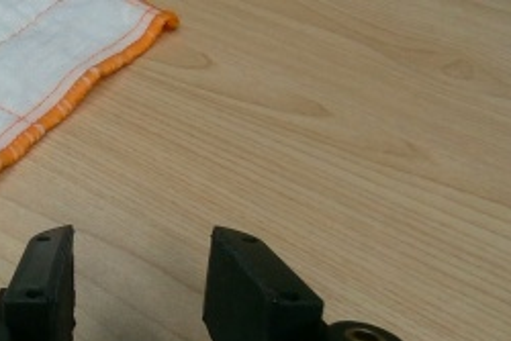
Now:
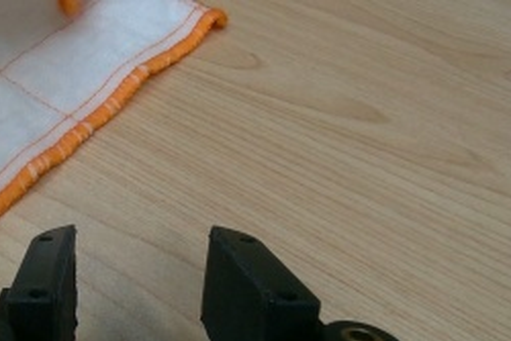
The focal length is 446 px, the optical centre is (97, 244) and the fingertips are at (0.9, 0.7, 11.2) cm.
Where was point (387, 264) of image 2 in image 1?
[326, 251]
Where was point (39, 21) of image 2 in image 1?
out of view
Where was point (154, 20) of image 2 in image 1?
[107, 24]
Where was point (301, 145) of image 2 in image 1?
[247, 141]
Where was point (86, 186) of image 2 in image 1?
[38, 185]
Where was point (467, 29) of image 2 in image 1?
[408, 26]
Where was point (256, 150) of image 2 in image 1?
[204, 146]
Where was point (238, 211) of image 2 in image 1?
[184, 204]
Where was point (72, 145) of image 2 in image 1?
[24, 146]
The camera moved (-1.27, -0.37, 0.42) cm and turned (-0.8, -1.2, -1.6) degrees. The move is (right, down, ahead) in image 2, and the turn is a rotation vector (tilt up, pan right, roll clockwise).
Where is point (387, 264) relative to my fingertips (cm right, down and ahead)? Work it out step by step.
Same point in image 1: (326, 251)
Lens distortion: small
Without the rotation = (326, 251) rotated by (0.8, 1.2, 1.6) degrees = (338, 251)
Shift in x = 338 − 387 = -49 px
Pixels from centre = 338 − 97 = 241 px
Depth = (focal length × move right − pixels from centre × move ahead) ÷ shift = (446 × (-1.27) − 241 × 0.42) ÷ (-49) = (-566.42 − 101.22) ÷ (-49) = -667.64 ÷ (-49) = 13.6 cm
Right of the camera = (x − centre x) × depth ÷ focal length = (387 − 97) × 13.6 ÷ 446 = 8.8 cm
Down from the camera = (y − centre y) × depth ÷ focal length = (264 − 244) × 13.6 ÷ 446 = 0.6 cm
Offset = (right, down, depth) − fingertips = (8.8, 0.6, 13.6) − (0.9, 0.7, 11.2) = (7.9, -0.1, 2.4) cm
Between the fingers? no
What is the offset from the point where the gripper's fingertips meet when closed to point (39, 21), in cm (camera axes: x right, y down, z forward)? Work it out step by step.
Same point in image 1: out of view, so can't triangulate
Depth by eye ≈ 18.8 cm
Right of the camera = (x − centre x) × depth ÷ focal length = (39 − 97) × 18.8 ÷ 446 = -2.4 cm
Down from the camera = (y − centre y) × depth ÷ focal length = (21 − 244) × 18.8 ÷ 446 = -9.4 cm
Offset = (right, down, depth) − fingertips = (-2.4, -9.4, 18.8) − (0.9, 0.7, 11.2) = (-3.3, -10.1, 7.6) cm
Between the fingers? no
